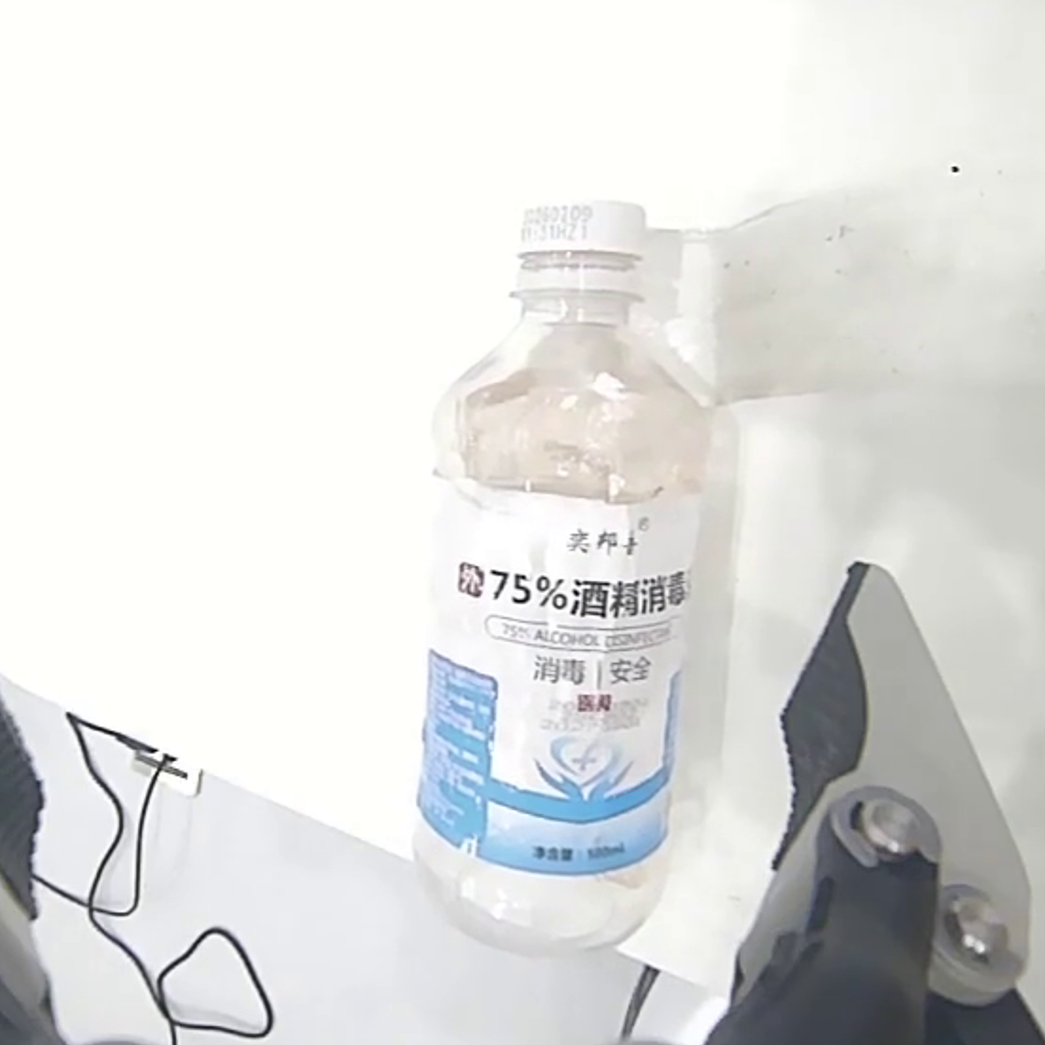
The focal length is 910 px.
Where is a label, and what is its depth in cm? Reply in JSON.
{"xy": [561, 604], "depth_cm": 20.2}
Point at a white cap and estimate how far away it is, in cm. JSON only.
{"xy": [585, 224], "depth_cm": 19.6}
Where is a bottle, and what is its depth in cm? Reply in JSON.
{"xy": [578, 438], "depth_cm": 19.6}
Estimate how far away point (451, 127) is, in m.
0.251
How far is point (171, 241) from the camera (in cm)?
29.6
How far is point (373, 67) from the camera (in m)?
0.256
